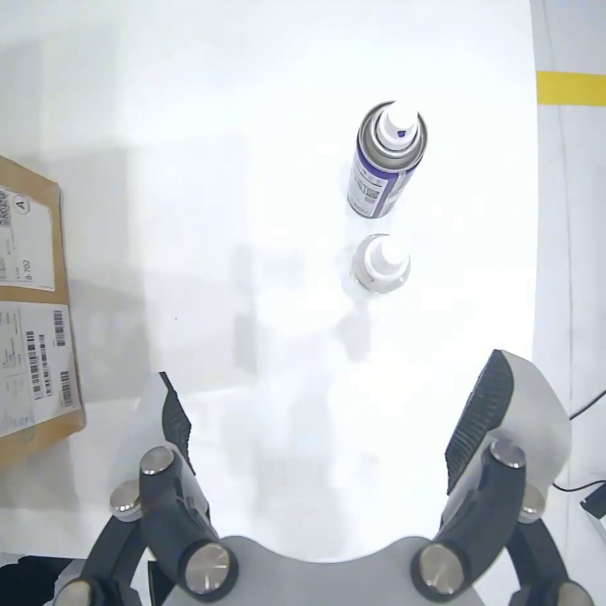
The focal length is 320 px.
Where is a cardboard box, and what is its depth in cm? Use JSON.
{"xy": [3, 349], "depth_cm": 21.7}
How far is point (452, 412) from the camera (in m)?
0.30
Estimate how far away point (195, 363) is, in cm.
29.3
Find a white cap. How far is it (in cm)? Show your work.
Position in the image: (399, 120)
Edges: (379, 117), (415, 135)
Apparent size = √((415 − 379)² + (135 − 117)²) = 40 px
True size ≈ 2.3 cm
Distance = focal length × true size / apparent size = 320 × 2.3 / 40 = 18.4 cm
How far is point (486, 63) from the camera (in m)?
0.27
